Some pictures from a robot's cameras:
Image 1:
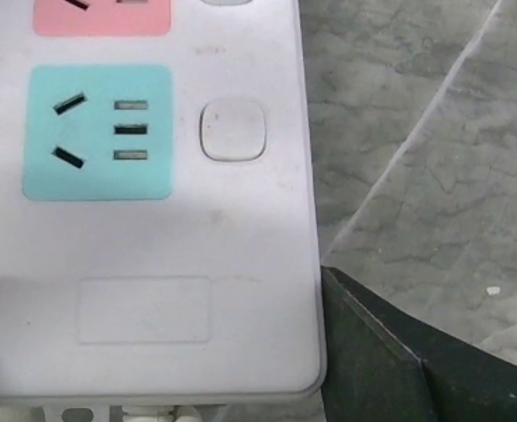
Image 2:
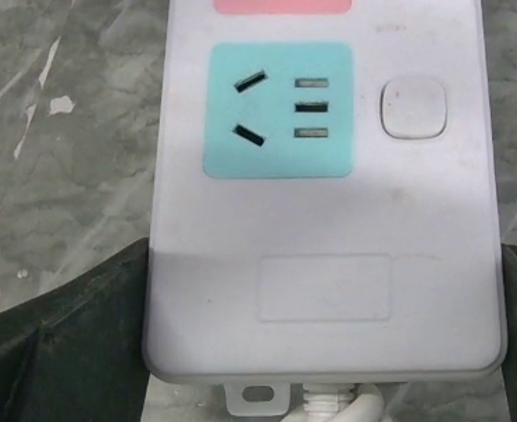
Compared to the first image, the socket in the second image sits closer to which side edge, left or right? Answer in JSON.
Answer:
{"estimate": "right"}
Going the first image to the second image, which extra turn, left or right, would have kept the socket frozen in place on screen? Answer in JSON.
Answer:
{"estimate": "right"}
